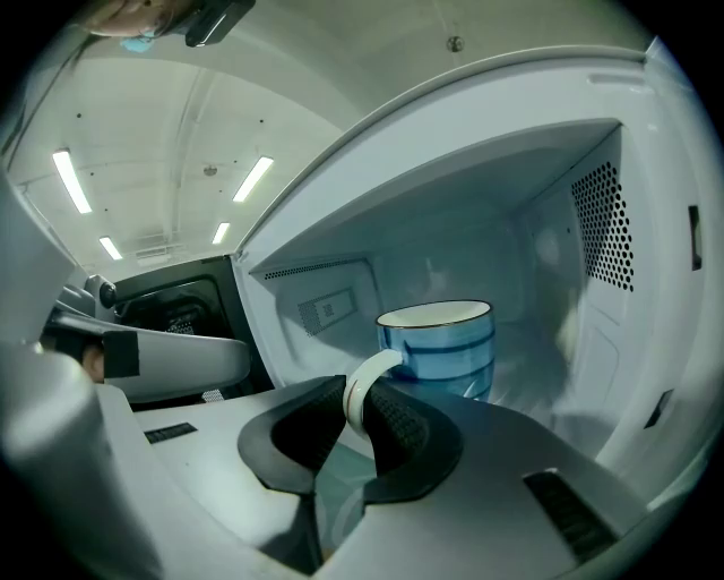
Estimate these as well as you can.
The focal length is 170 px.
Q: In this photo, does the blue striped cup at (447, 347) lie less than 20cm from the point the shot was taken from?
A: yes
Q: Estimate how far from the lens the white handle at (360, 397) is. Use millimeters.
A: 93
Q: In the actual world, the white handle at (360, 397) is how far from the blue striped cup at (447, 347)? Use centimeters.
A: 6.0
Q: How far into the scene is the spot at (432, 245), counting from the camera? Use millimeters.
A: 282
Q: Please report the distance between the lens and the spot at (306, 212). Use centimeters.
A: 9.4
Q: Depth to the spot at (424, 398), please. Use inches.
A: 2.7
